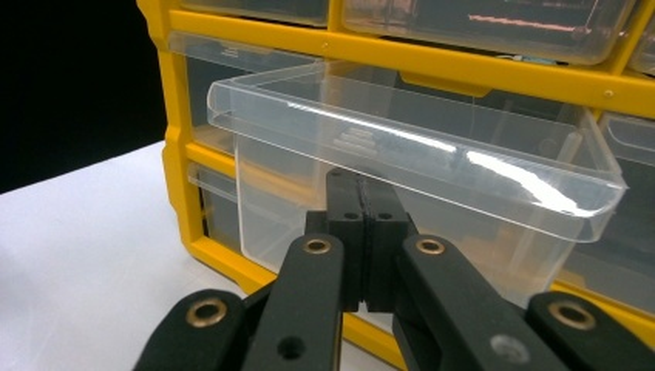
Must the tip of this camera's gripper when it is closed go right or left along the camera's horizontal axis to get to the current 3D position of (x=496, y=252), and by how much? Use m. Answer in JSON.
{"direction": "right", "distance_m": 0.041}

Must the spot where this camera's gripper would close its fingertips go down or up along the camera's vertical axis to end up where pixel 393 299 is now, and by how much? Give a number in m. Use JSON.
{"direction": "down", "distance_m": 0.023}

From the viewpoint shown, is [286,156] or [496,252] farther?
[286,156]

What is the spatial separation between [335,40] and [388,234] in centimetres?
12.2

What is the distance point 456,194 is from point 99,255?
0.343 metres

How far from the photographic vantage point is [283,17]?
0.186m

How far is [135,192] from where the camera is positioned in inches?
16.12

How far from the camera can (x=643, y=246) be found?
142mm

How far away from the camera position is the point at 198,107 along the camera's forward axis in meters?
0.249

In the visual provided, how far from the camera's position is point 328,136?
10.3cm

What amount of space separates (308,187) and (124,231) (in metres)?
0.295

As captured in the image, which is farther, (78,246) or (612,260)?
(78,246)

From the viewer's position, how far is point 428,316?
0.062m

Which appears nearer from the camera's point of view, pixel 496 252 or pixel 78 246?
pixel 496 252

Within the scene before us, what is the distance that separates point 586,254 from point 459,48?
4.36 inches

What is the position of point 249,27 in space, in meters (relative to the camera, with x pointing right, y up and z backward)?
(-0.045, 0.091, -0.192)

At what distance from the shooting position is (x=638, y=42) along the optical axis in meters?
0.119

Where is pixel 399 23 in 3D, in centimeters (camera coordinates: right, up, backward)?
(3.4, 7.5, -15.5)

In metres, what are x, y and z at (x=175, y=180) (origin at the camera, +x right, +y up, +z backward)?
(-0.126, 0.004, -0.279)

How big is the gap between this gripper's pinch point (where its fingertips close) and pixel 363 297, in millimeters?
32

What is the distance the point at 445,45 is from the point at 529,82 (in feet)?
0.131

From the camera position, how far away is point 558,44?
0.129m

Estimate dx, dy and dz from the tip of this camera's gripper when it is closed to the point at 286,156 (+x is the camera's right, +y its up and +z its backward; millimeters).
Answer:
(-25, 18, -26)

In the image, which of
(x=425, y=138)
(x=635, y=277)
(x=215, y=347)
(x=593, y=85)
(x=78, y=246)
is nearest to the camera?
(x=215, y=347)

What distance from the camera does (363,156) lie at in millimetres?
98

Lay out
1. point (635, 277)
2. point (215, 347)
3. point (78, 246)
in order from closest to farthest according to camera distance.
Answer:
point (215, 347), point (635, 277), point (78, 246)
